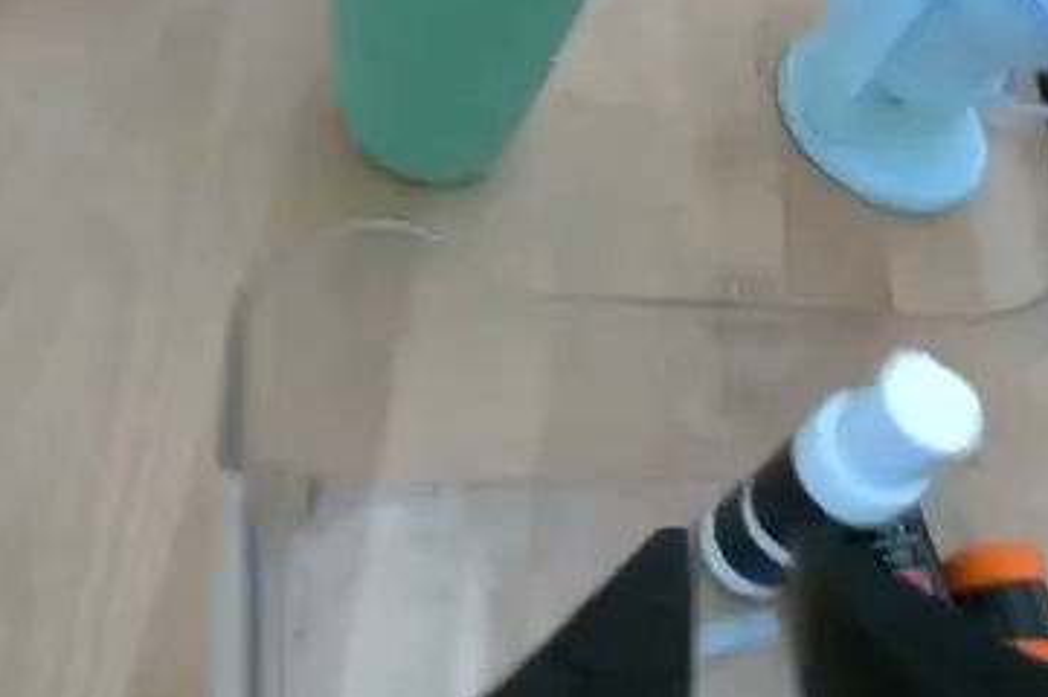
Need the white bottle cap at (904, 425)'s length. Roughly 4.4 cm.
How wide does the hand have to open to take the white bottle cap at (904, 425)? Roughly 2.8 cm.
